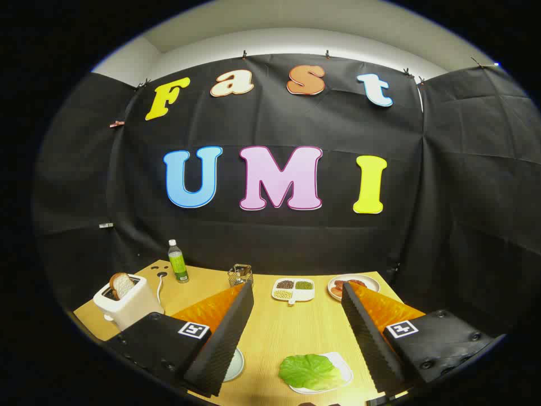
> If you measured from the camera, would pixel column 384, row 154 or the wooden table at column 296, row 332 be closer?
The wooden table at column 296, row 332.
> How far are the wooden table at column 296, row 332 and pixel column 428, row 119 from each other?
1318 millimeters.
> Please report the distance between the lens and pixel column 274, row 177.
775 millimeters.
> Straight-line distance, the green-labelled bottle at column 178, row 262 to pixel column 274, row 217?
468 millimeters.
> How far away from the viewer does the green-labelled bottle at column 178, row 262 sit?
658 millimeters.
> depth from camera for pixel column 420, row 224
707 millimeters.
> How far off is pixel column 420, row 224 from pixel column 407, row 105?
787 millimeters.
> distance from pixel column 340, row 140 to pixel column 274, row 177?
352 millimeters.
